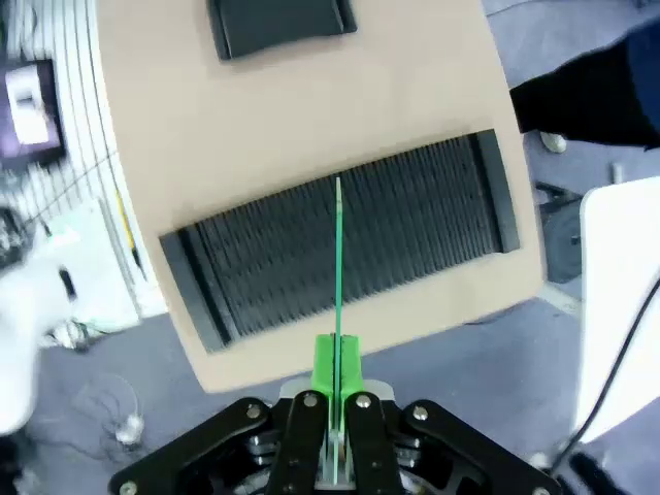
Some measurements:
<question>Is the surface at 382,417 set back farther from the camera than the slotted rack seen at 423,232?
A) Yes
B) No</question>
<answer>B)</answer>
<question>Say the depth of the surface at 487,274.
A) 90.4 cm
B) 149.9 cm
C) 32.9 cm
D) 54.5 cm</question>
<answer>D)</answer>
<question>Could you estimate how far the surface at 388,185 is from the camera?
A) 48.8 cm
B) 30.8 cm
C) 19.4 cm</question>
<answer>A)</answer>
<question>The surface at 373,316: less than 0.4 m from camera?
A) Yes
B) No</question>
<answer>B)</answer>
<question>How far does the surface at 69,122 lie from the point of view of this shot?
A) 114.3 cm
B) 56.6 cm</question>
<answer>B)</answer>
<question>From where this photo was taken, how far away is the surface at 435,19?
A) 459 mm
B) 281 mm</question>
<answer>A)</answer>
